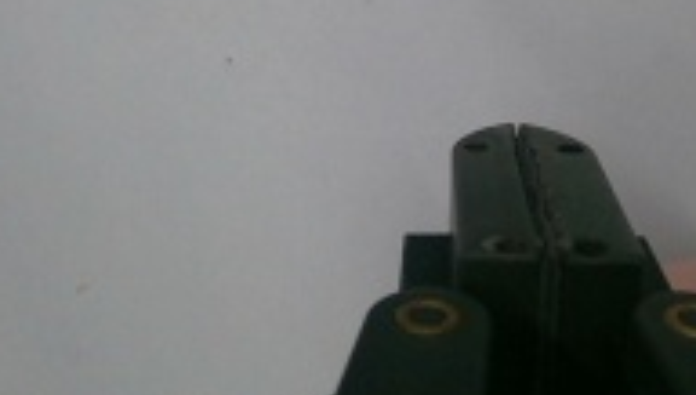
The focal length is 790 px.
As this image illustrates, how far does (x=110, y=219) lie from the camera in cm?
15.0

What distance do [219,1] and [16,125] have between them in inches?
1.81

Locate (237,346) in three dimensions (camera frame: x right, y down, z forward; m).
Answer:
(-0.018, 0.025, 0.137)

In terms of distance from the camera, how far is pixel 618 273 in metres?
0.073

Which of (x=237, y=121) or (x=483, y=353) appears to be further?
(x=237, y=121)

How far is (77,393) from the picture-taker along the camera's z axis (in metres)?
0.142

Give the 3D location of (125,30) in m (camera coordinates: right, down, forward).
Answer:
(-0.044, -0.034, 0.160)

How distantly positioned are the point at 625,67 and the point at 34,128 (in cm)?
11.2

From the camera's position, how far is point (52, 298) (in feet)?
0.486

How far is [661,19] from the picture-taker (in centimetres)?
13.4

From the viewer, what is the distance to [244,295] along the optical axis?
13.9 cm

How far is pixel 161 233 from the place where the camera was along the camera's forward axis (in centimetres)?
14.6

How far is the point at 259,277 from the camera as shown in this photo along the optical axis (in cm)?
14.0

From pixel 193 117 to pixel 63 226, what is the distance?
3.1cm

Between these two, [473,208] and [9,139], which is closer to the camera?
[473,208]

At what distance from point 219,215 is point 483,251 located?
0.077 meters

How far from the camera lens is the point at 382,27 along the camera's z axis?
147 mm

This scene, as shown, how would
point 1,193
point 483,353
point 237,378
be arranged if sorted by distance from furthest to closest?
point 1,193
point 237,378
point 483,353

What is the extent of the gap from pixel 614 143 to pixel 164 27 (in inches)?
3.53

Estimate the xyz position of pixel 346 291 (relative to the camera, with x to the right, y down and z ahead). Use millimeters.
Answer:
(0, 16, 135)

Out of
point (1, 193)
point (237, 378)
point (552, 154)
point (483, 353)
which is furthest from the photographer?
point (1, 193)

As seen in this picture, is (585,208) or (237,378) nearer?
(585,208)

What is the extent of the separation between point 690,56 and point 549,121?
0.028 meters
